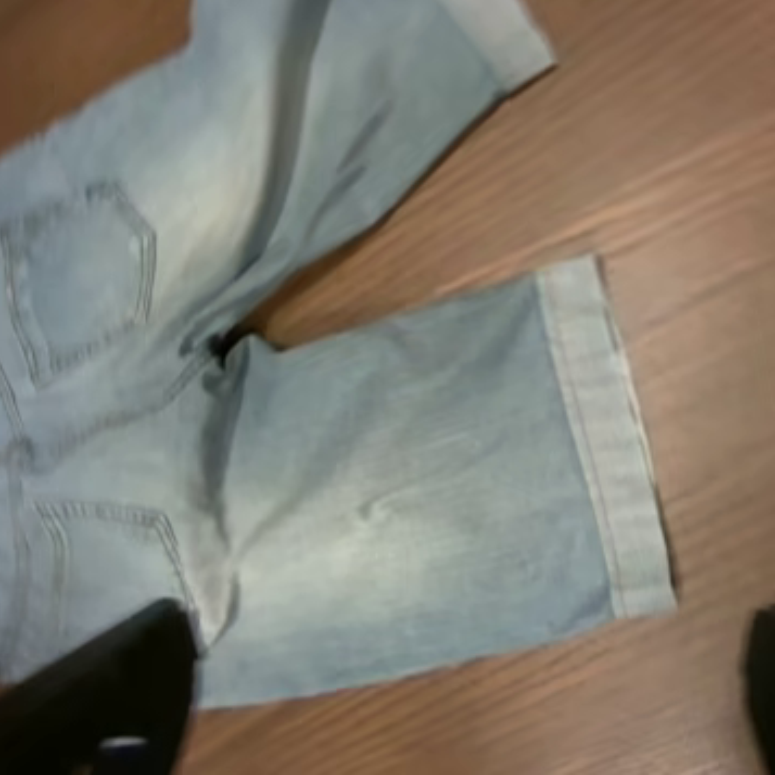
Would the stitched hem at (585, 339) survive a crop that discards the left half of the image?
Yes
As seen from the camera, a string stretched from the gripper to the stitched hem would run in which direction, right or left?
Right
